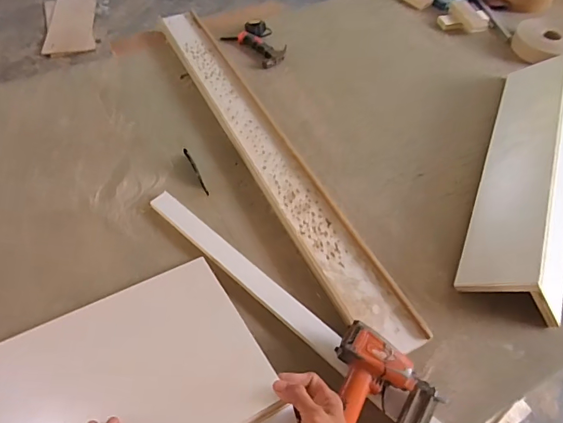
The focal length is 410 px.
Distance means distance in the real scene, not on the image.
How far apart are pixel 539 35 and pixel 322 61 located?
0.664m

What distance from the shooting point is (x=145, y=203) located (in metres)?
0.892

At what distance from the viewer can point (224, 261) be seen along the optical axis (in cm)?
78.8

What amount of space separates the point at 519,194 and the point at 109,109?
0.975 meters

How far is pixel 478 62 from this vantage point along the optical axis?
120.7 centimetres

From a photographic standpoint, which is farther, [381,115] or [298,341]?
[381,115]

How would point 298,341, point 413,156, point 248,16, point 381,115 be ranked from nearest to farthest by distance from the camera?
point 298,341, point 413,156, point 381,115, point 248,16

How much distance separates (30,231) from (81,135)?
0.900ft

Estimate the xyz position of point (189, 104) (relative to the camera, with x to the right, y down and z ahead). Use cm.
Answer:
(-24.2, -27.9, 109.9)

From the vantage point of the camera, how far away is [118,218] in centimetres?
86.8

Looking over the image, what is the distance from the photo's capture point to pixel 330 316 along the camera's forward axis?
74.3 cm

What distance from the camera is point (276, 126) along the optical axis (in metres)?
1.006

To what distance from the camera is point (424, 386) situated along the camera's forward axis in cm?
61.3

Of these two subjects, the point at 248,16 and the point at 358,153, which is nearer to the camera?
the point at 358,153

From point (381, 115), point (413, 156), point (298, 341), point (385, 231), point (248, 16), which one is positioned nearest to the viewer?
point (298, 341)

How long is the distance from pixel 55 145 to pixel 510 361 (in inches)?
41.85

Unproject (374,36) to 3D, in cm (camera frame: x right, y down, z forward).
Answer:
(28.1, -52.8, 127.4)

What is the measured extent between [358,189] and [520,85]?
541 mm

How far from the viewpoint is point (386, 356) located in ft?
2.019

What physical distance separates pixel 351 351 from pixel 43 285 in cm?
58.7

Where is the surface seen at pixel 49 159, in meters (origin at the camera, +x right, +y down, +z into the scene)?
(-0.543, -0.121, 0.974)

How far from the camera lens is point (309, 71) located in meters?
1.175

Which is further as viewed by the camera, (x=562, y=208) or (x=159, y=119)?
(x=159, y=119)
